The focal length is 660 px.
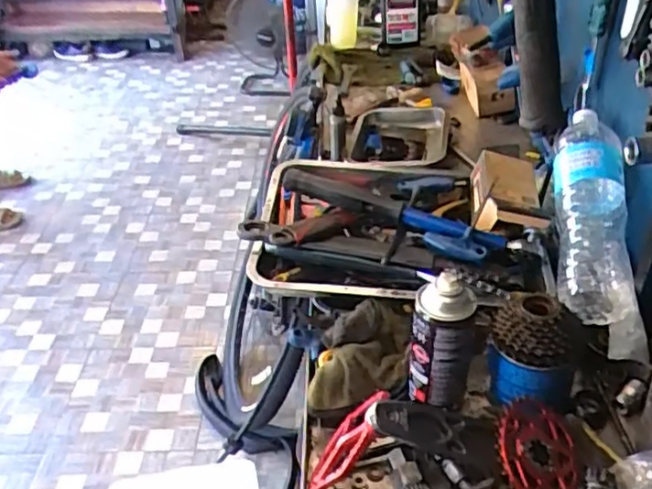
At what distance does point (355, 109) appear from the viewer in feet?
4.949

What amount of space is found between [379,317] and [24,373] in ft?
5.621

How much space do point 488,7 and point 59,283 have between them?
1.767 m

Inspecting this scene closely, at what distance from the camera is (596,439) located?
0.705 metres

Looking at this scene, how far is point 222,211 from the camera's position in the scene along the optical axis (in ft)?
9.297

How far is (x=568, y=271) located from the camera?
78.8 cm

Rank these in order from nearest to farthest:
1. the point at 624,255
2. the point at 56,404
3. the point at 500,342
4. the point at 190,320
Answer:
the point at 500,342 < the point at 624,255 < the point at 56,404 < the point at 190,320

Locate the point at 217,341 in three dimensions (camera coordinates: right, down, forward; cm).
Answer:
(-35.2, 31.4, 215.3)

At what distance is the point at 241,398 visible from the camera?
6.129 ft

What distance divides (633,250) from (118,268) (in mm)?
2069

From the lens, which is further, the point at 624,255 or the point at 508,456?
the point at 624,255

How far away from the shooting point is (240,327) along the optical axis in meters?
2.185

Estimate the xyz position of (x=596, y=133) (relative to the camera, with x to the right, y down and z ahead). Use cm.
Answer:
(38.8, -16.0, 92.2)

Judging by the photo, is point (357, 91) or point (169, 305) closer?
point (357, 91)

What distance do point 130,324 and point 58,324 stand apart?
0.769ft

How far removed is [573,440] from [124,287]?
2011mm

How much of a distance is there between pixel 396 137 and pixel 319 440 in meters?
0.820

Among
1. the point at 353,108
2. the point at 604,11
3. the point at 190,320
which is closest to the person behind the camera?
the point at 604,11

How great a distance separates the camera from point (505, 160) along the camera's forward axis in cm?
97.8

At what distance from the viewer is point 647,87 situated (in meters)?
0.765

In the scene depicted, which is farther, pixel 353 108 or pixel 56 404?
pixel 56 404

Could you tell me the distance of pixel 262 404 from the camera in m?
1.693

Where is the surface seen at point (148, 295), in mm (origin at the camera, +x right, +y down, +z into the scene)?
(-639, 184, 2401)
